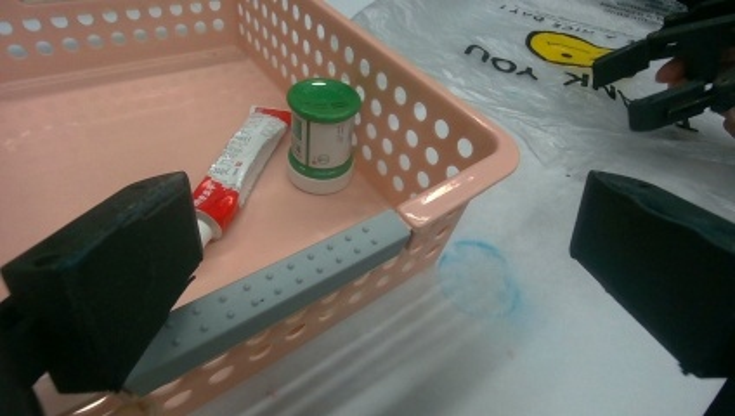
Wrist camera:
Operator: Let me know the depth of the small green-capped bottle at <321, 134>. Round it.
Robot: 20 cm.
Operator: Estimate the distance from the camera to the point at <517, 328>. Round it.
Robot: About 19 cm.
Operator: What's the 3D distance the grey handle strip at <278, 290> to the small green-capped bottle at <321, 134>? Round it.
Robot: About 12 cm, straight-line.
Operator: Tell me the distance between the point at <503, 96> and the red-and-white tube at <236, 160>. Round it.
Robot: Best guess: 24 cm.
Operator: What distance separates the grey handle strip at <278, 290> from the camera? Round it.
Robot: It's 9 cm away.
